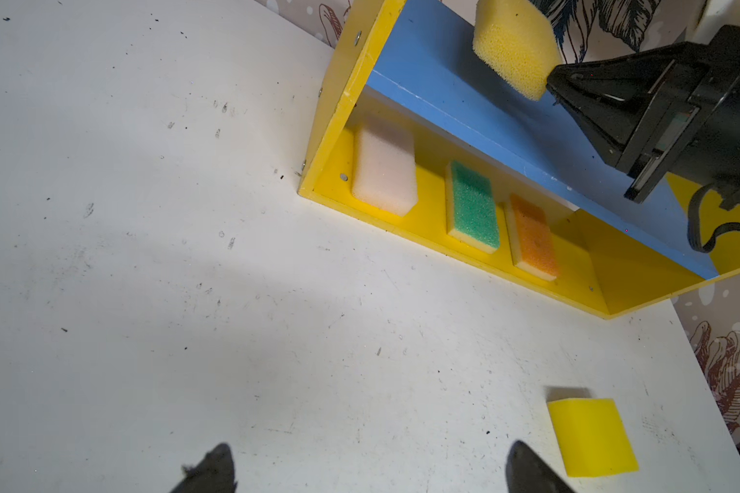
Which of right or left would make the claim 'the orange-topped sponge at (528, 228) isn't on the gripper's ___' a lie, judging by the camera view? Format: JSON

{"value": "right"}

After swapping the positions of the yellow sponge at (596, 449) and the green-topped sponge at (469, 198) in an editor, which side of the green-topped sponge at (469, 198) is the yellow sponge at (596, 449) on, right or left? Format: JSON

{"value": "left"}

If the photo were flipped vertically, which side would the yellow sponge at (596, 449) be on, left or right? Format: JSON

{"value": "right"}

If a laser pointer held at the orange-topped sponge at (528, 228) put its dot on the white sponge at (385, 163), in which direction across the image was it shining, right or left? Format: JSON

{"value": "left"}

